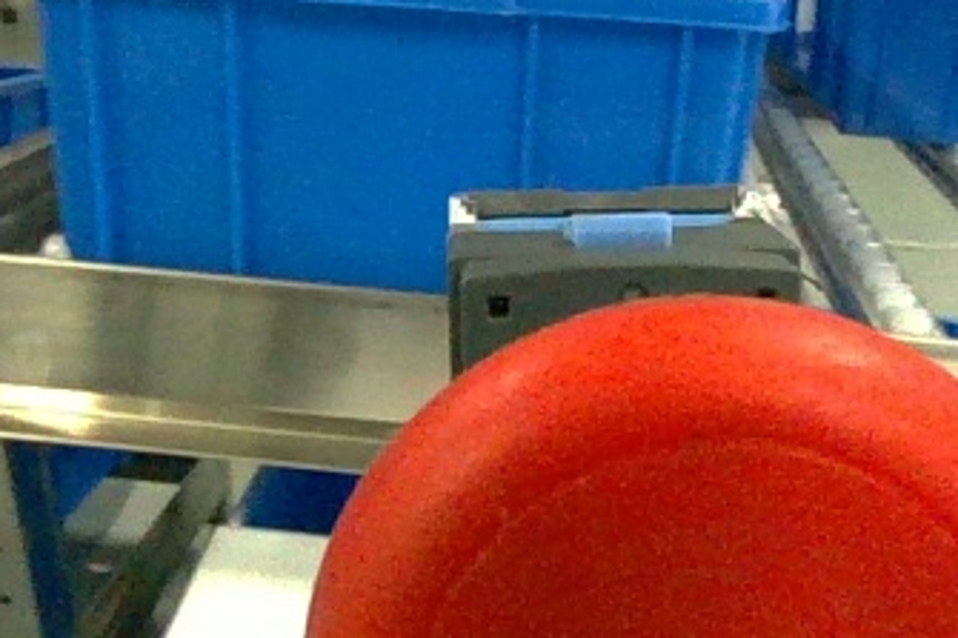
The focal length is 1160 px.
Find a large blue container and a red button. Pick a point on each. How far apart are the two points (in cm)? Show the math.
Large blue container: pixel (338, 64), depth ~ 50.7 cm
Red button: pixel (707, 593), depth ~ 6.5 cm
Gap in the image plane ~ 12.8 cm
Depth gap = 50.7 - 6.5 = 44.2 cm
Straight-line distance = sqrt(gap in the image plane**2 + depth gap**2) = sqrt(12.8**2 + 44.2**2) = 46.0 cm
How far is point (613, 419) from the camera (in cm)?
6.5
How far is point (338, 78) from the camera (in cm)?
50.9
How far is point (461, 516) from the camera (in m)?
0.066
